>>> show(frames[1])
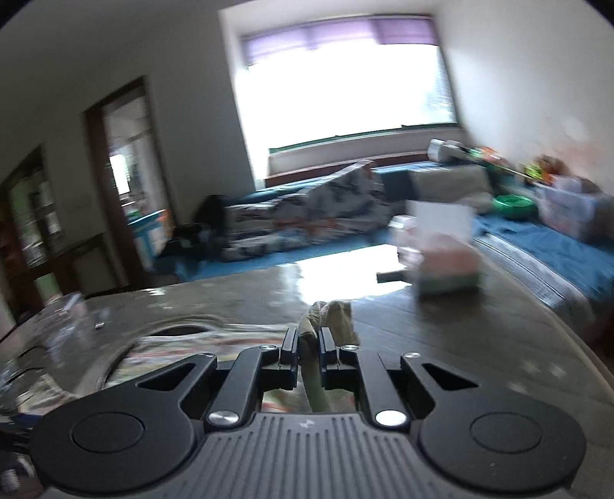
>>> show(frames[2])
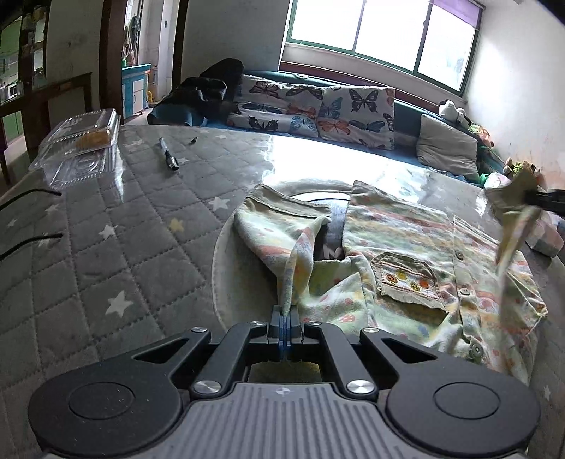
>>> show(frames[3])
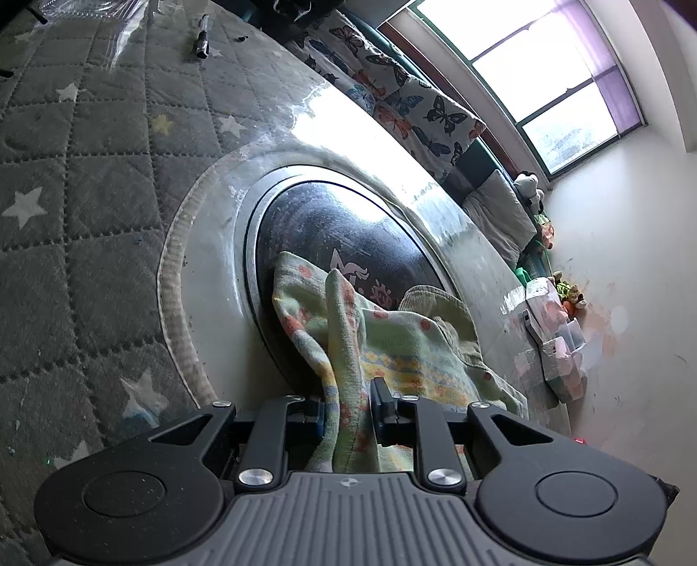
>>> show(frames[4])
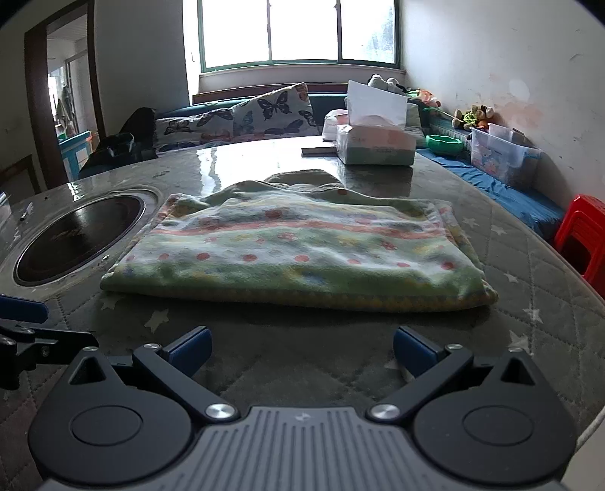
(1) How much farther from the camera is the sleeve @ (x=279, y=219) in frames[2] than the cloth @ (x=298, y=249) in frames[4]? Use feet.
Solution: 0.2 ft
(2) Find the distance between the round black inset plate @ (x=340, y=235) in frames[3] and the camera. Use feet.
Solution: about 0.8 ft
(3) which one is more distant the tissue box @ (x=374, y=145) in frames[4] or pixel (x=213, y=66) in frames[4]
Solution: pixel (x=213, y=66) in frames[4]
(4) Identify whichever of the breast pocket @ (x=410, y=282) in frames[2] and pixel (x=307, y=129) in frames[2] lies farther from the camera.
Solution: pixel (x=307, y=129) in frames[2]
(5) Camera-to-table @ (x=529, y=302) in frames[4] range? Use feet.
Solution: about 0.6 ft
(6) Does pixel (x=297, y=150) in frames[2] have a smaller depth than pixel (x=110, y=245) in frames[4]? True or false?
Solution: false
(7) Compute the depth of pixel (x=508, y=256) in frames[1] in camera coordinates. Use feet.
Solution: about 3.5 ft
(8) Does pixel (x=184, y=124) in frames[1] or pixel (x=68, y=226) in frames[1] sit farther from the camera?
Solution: pixel (x=68, y=226) in frames[1]
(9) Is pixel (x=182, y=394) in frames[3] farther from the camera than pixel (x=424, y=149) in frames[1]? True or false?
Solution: false
